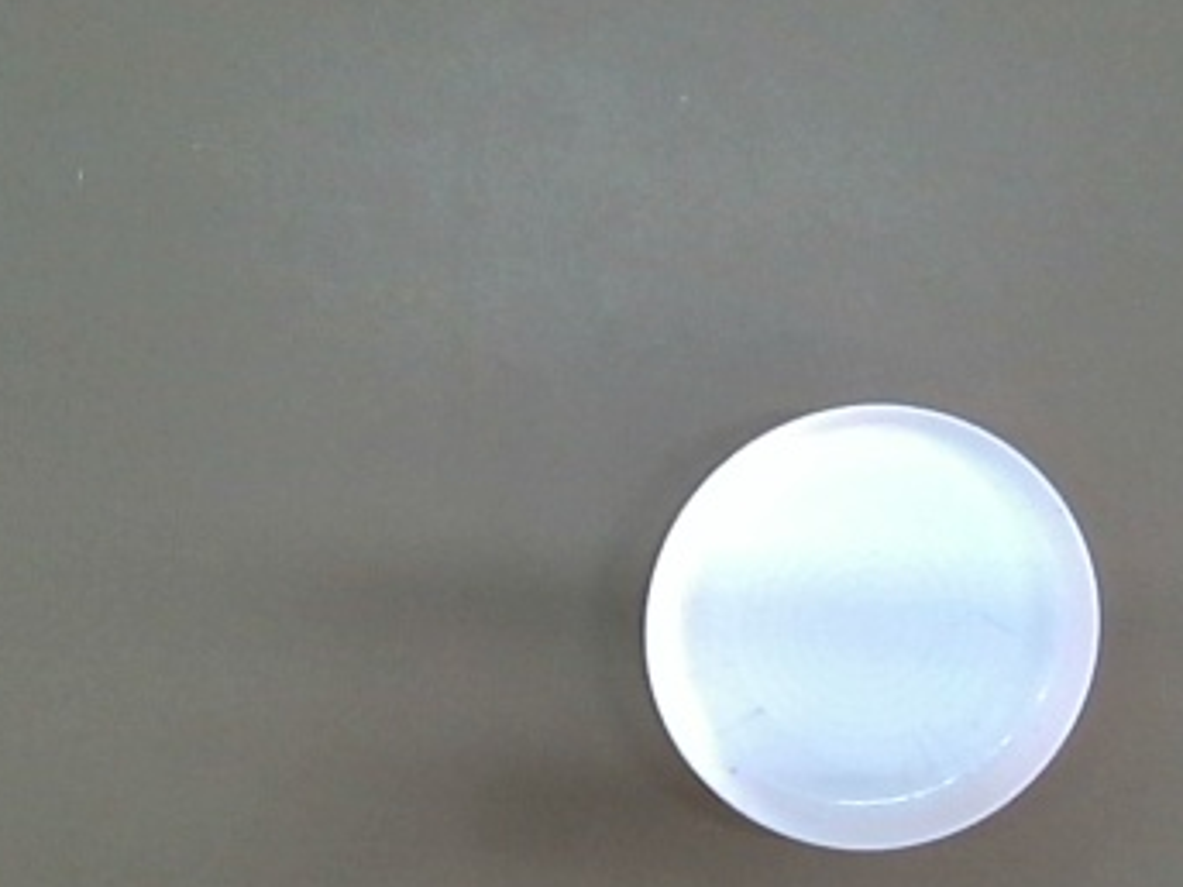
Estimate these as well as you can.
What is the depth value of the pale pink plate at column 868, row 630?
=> 0.561 metres or so.
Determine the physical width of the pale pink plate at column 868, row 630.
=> My estimate is 0.186 metres.
